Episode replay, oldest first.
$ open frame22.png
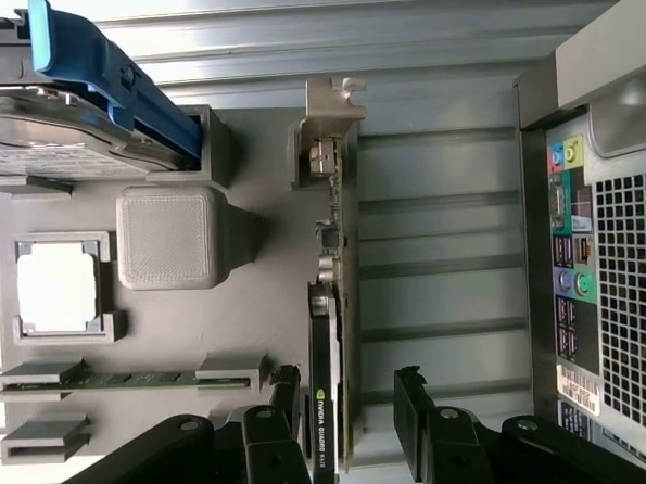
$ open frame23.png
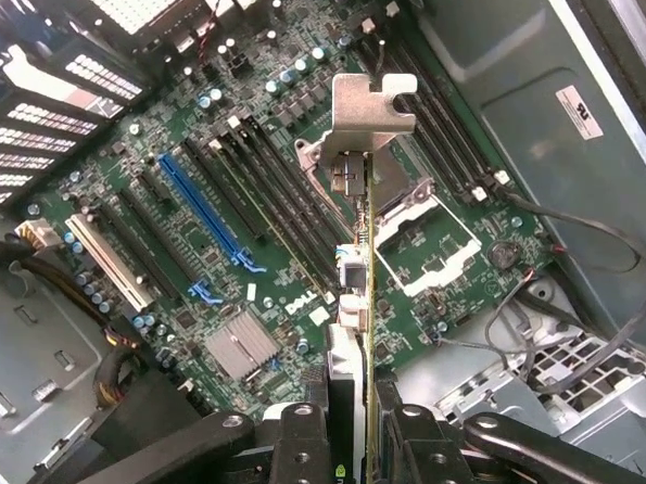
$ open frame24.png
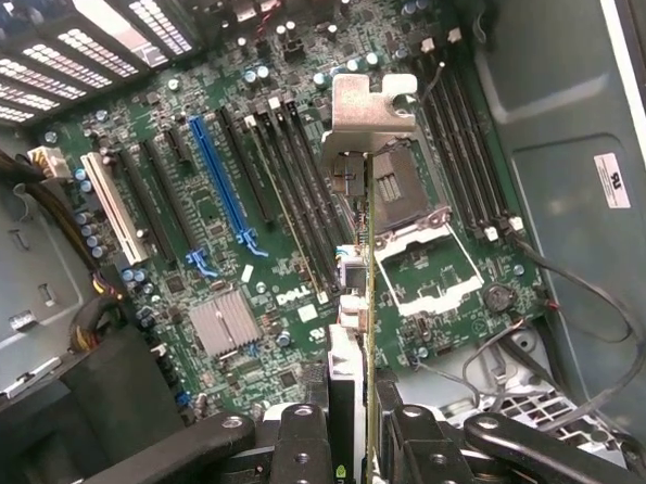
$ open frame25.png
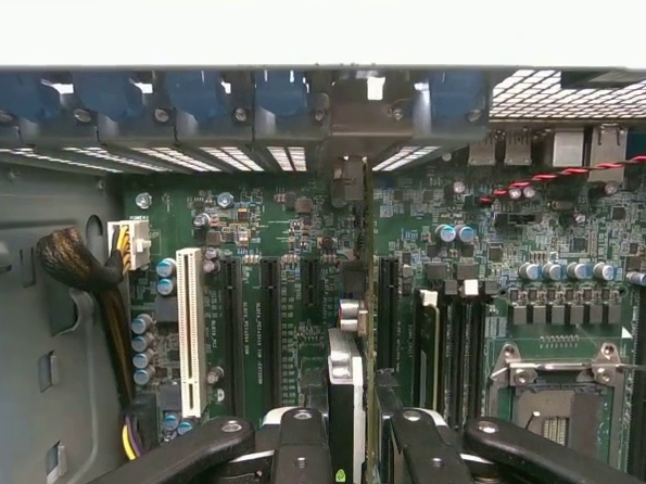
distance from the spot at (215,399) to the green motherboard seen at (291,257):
8.7 cm
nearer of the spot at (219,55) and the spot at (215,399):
The spot at (219,55)
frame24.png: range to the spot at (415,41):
31.5 cm
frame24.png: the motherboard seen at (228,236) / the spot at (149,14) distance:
15.5 cm
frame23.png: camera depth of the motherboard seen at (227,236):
32.3 cm
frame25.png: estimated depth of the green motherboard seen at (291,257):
22.4 cm
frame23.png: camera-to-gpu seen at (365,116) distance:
12.5 cm
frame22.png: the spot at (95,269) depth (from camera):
24.0 cm
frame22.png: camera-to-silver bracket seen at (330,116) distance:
13.7 cm
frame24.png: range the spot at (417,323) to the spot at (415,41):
21.2 cm
